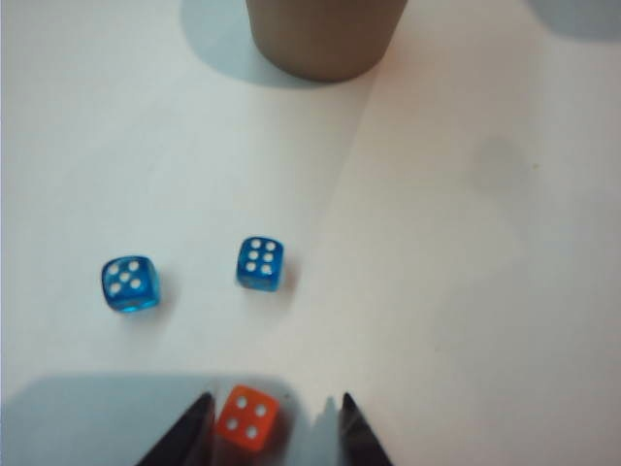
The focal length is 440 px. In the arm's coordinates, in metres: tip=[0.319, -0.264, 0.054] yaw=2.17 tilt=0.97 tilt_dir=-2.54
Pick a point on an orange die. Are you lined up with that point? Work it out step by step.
Orange die: pixel (248, 418)
Spot straight below the gripper: (278, 414)
Gap right in the image ≈ -0.007 m
Gap up in the image ≈ -0.001 m
Image right, in the arm's axes = (cos(yaw), sin(yaw)) = (cos(2.17), sin(2.17)) = (-0.564, 0.826)
Image up, in the arm's axes = (-sin(yaw), cos(yaw)) = (-0.826, -0.564)
Move = gap right * image right + gap up * image up = -0.007 * (-0.564, 0.826) + (-0.001) * (-0.826, -0.564) = (0.005, -0.005) m
New position = tip + move = (0.319, -0.264) + (0.005, -0.005) = (0.324, -0.269) m
Length of the move = sqrt(0.005^2 + (-0.005)^2) = 0.007 m
Lined up (within 0.02 m)? 0.007 < 0.02, so yes
